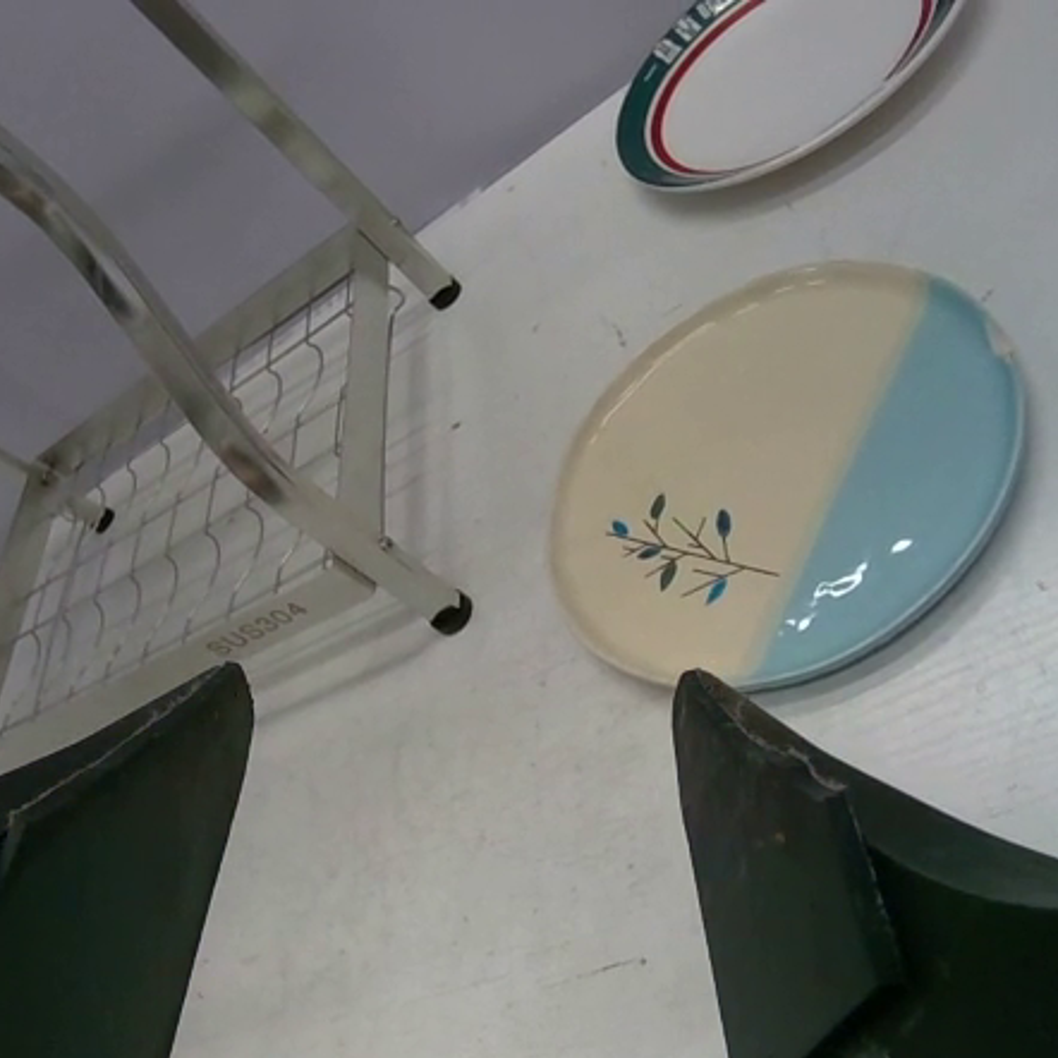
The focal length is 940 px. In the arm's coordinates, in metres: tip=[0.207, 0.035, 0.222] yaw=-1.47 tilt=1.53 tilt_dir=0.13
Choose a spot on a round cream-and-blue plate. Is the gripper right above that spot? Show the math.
Round cream-and-blue plate: at (798, 467)
Spot straight below the gripper: (894, 967)
Gap right in the image: about 0.011 m (measured parallel to the ground, though from here the point appears left of the landing spot)
Gap up in the image: about 0.191 m
Image right, in the arm's axes = (cos(yaw), sin(yaw)) = (cos(-1.47), sin(-1.47)) = (0.101, -0.995)
Image up, in the arm's axes = (-sin(yaw), cos(yaw)) = (0.995, 0.101)
Move = gap right * image right + gap up * image up = 0.011 * (0.101, -0.995) + 0.191 * (0.995, 0.101) = (0.191, 0.008) m
Target = tip + move = (0.207, 0.035) + (0.191, 0.008) = (0.398, 0.043) m
Distance to move = sqrt(0.191^2 + 0.008^2) = 0.191 m
Lined up (within 0.02 m)? 0.191 >= 0.02, so no
